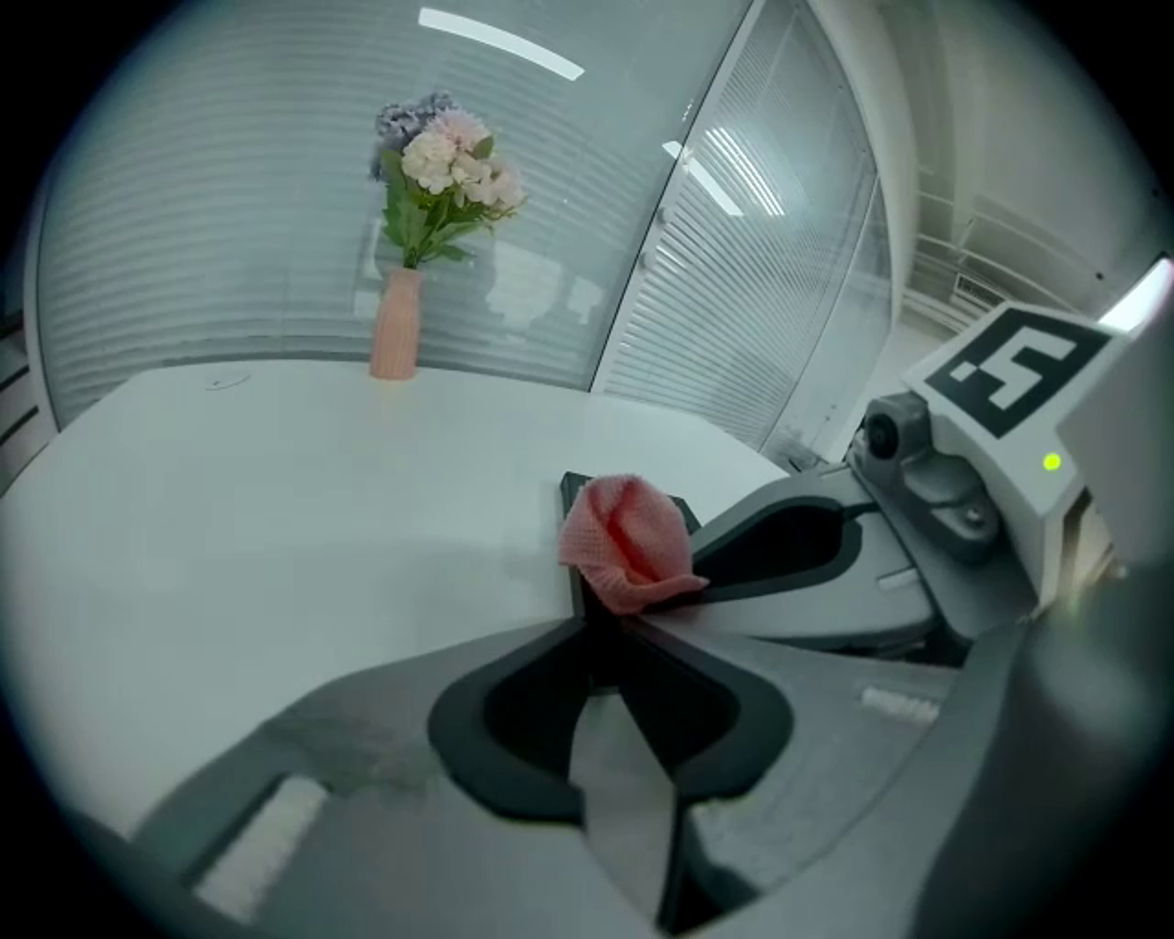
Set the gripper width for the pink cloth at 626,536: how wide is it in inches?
1.8
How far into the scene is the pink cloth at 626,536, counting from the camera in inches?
3.9
